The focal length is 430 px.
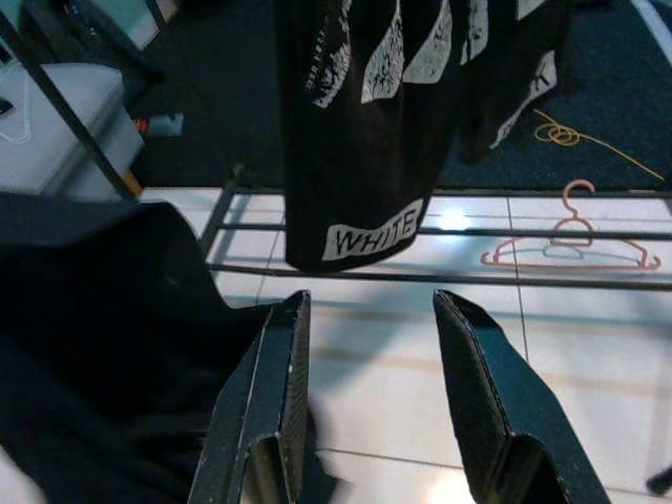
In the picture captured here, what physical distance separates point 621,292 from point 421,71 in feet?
2.344

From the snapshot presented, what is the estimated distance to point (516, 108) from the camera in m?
0.537

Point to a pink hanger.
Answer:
(573, 244)

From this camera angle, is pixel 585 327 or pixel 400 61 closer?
pixel 400 61

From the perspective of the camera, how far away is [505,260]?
93.0 centimetres

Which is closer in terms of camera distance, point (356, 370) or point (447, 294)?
point (447, 294)

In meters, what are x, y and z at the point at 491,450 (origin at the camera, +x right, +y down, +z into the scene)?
(0.027, 0.035, 0.071)

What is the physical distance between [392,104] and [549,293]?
660 millimetres

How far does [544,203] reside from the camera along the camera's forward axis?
1.007 metres

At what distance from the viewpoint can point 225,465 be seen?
0.065 metres

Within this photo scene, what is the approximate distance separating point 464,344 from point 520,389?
1.6cm

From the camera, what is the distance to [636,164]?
1.021 metres

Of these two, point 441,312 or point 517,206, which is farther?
point 517,206

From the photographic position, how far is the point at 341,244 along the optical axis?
48.4 cm

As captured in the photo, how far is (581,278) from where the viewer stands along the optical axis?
881 mm

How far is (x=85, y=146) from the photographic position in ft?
1.962

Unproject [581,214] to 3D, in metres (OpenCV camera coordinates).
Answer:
(0.564, -0.072, 0.964)

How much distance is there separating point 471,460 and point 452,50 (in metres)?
0.394
